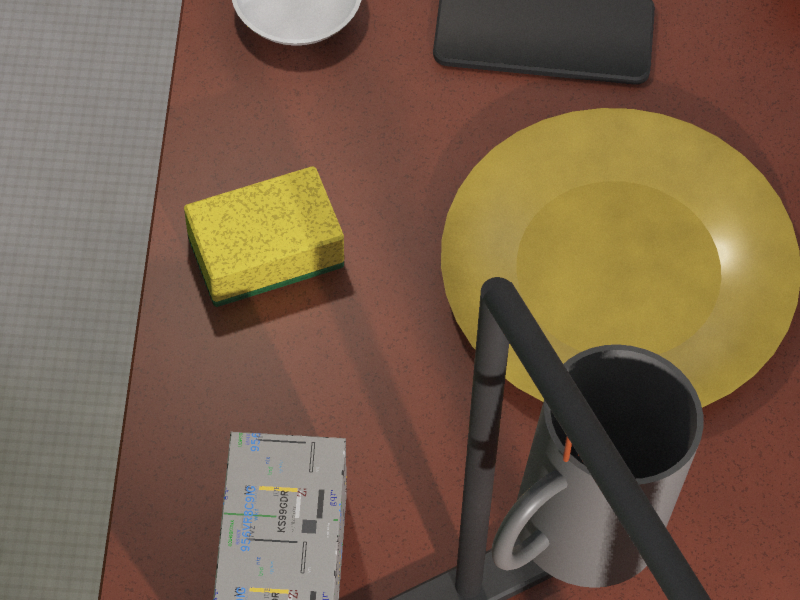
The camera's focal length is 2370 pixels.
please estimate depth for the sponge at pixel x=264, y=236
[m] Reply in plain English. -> The sponge at pixel x=264, y=236 is at a depth of 1.48 meters.
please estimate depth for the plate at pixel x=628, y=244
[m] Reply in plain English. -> The plate at pixel x=628, y=244 is at a depth of 1.53 meters.
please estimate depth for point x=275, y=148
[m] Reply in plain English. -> Point x=275, y=148 is at a depth of 1.56 meters.
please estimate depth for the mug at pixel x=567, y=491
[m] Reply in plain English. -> The mug at pixel x=567, y=491 is at a depth of 1.12 meters.
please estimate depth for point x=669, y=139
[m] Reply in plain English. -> Point x=669, y=139 is at a depth of 1.55 meters.
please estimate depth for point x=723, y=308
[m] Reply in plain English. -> Point x=723, y=308 is at a depth of 1.50 meters.
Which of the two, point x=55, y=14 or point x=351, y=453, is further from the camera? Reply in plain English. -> Between point x=55, y=14 and point x=351, y=453, the one lying at greater depth is point x=55, y=14.
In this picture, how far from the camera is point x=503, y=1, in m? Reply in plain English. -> From where the picture was taken, point x=503, y=1 is about 1.61 meters away.
